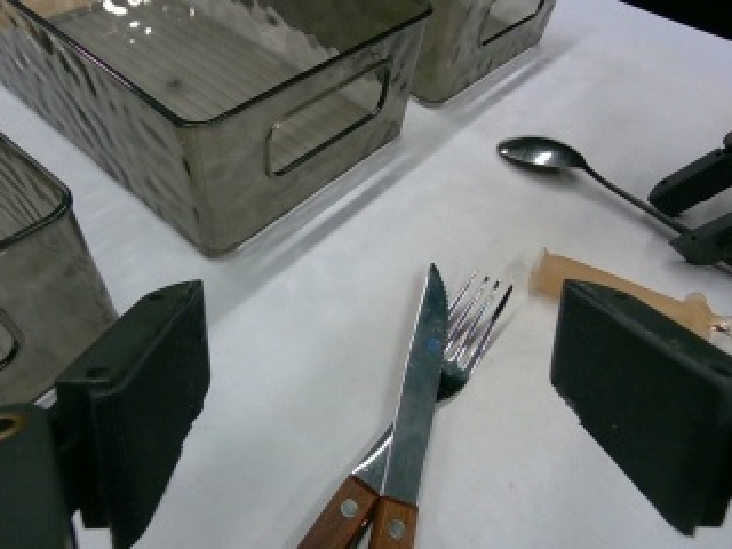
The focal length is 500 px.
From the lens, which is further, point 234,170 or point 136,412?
point 234,170

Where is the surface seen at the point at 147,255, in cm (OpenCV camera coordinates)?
(-10.3, -0.9, 22.9)

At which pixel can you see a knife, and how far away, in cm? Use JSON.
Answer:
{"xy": [417, 396], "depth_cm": 19.6}

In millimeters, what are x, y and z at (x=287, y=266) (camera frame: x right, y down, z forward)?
(-38, -4, 235)

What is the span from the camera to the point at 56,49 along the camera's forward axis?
0.682 feet

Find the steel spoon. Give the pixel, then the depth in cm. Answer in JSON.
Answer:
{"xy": [591, 174], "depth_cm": 29.5}

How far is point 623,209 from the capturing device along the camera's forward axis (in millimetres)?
291

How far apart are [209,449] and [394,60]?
0.197 m

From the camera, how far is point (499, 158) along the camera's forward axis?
0.306 meters

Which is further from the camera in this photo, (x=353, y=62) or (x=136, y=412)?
(x=353, y=62)

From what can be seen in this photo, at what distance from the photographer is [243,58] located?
1.108 feet

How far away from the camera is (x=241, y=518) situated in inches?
6.56

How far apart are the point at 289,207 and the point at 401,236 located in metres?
0.059

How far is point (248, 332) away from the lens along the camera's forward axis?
0.211 metres

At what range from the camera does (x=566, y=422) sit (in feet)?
0.672

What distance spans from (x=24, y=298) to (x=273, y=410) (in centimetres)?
9.4

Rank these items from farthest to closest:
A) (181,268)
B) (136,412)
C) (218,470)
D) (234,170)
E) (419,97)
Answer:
(419,97) > (181,268) > (234,170) > (218,470) > (136,412)

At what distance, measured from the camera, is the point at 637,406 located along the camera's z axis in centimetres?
8.0

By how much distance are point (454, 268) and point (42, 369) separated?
18.0 centimetres
